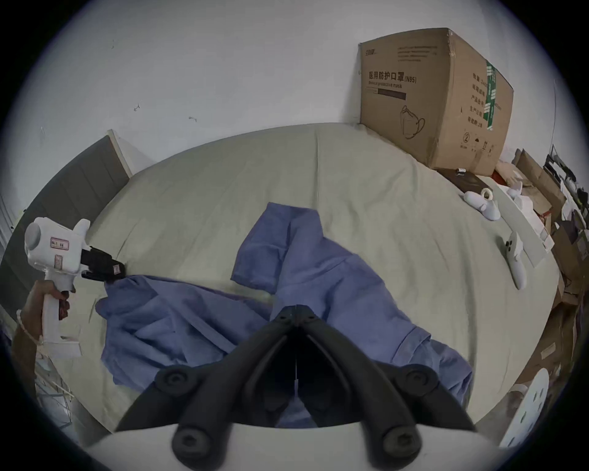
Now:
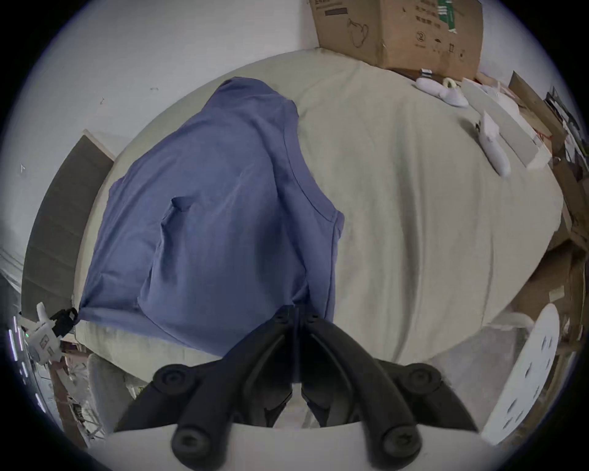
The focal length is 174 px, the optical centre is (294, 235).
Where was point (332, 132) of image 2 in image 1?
[421, 262]
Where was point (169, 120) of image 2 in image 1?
[205, 164]
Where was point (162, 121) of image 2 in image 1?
[194, 160]
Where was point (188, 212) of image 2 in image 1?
hidden
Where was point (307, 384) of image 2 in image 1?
on the gripper
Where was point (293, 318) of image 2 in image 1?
on the gripper
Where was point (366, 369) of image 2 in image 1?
on the gripper
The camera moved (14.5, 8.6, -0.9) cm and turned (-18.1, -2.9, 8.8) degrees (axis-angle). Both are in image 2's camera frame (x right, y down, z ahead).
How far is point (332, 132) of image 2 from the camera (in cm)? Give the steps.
In image 1: (421, 262)
Lens distortion: too large to triangulate
Depth by eye ~ 20.9 cm
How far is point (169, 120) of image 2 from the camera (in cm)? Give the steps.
In image 1: (205, 164)
Lens distortion: too large to triangulate
Depth by eye ~ 46.3 cm
